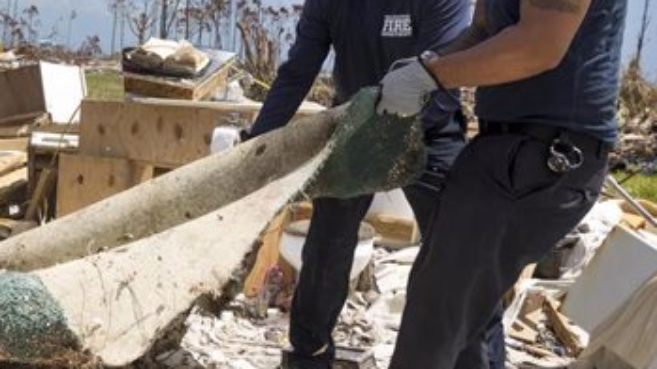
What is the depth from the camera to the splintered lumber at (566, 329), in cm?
483.4
